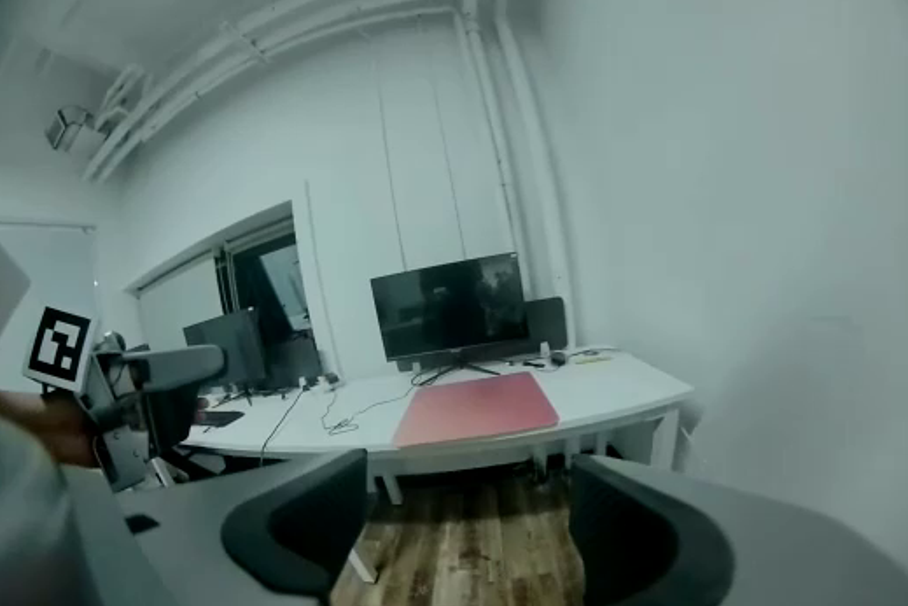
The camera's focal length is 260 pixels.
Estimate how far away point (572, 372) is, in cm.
93.3
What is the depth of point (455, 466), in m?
1.482
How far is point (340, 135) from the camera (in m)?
1.179
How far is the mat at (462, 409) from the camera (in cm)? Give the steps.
Real size ≈ 44.9 cm
Endpoints: (403, 417), (547, 399)
Size in the image = √((547 − 403)² + (417 − 399)²) = 145 px
Distance = focal length × real size / size in the image = 260 × 44.9 / 145 = 80.5 cm
